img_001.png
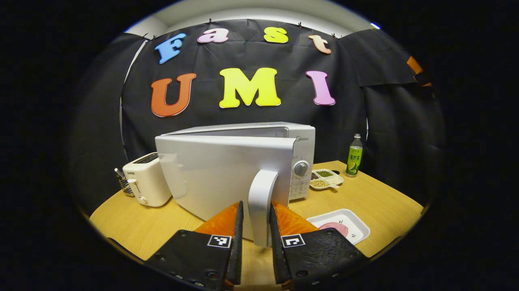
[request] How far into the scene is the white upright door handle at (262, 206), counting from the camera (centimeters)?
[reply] 11.0
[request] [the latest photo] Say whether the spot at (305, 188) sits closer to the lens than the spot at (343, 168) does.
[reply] Yes.
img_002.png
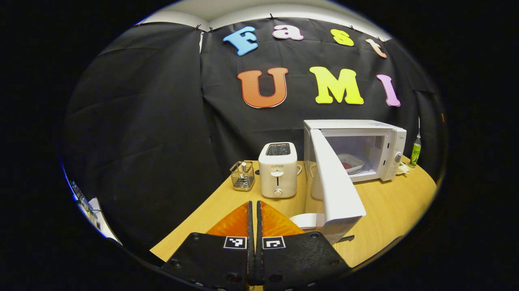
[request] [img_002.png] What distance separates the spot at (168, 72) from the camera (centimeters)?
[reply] 48.4
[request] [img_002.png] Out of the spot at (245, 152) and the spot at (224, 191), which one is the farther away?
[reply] spot at (245, 152)
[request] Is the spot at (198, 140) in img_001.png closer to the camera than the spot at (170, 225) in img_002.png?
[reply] Yes.
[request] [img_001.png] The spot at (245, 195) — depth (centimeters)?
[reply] 14.6
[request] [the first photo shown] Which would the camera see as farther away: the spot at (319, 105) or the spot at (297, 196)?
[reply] spot at (319, 105)
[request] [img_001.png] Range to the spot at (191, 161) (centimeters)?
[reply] 17.5
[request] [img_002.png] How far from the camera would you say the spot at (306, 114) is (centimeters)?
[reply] 68.2
